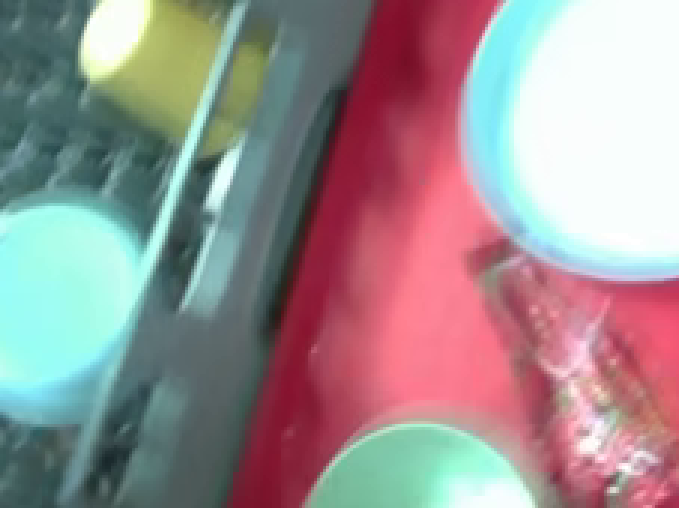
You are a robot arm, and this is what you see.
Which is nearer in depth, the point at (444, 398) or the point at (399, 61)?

The point at (444, 398).

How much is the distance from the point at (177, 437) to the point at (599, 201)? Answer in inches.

About 9.1 inches.

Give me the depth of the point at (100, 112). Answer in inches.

About 24.3 inches.

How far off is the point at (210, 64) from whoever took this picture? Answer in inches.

About 19.5 inches.

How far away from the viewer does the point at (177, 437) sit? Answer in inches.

About 19.0 inches.

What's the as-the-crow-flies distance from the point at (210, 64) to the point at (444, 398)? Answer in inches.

About 8.0 inches.

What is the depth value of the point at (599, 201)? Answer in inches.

About 17.4 inches.

